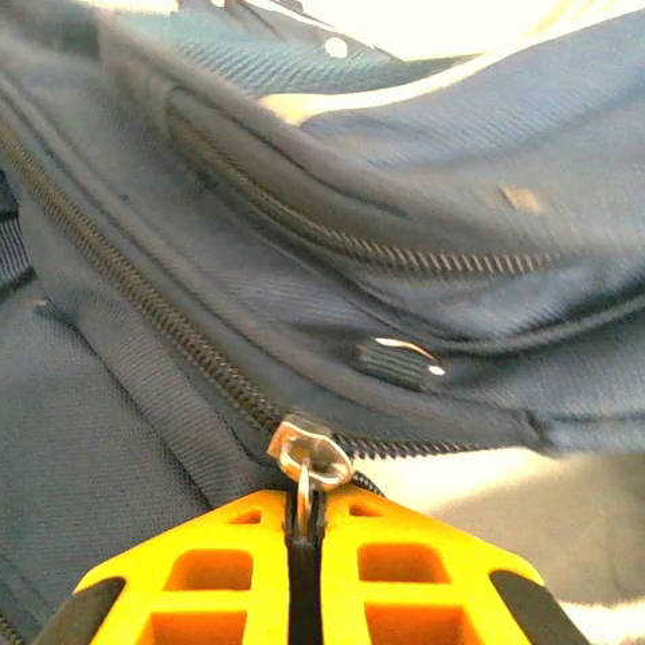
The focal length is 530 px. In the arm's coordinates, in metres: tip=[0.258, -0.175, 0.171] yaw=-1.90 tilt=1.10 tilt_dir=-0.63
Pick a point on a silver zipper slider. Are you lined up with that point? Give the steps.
Silver zipper slider: at (304, 446)
Going straight down, the gripper lands at: (301, 510)
Gap right in the image ≈ -0.008 m
Gap up in the image ≈ 0.007 m
Image right, in the arm's axes = (cos(yaw), sin(yaw)) = (cos(-1.90), sin(-1.90)) = (-0.323, -0.946)
Image up, in the arm's axes = (-sin(yaw), cos(yaw)) = (0.946, -0.323)
Move = gap right · image right + gap up · image up = -0.008 · (-0.323, -0.946) + 0.007 · (0.946, -0.323) = (0.009, 0.005) m
New position = tip + move = (0.258, -0.175) + (0.009, 0.005) = (0.267, -0.170) m
Length of the move = √(0.009² + 0.005²) = 0.010 m
Lined up (within 0.02 m)? 0.010 < 0.02, so yes
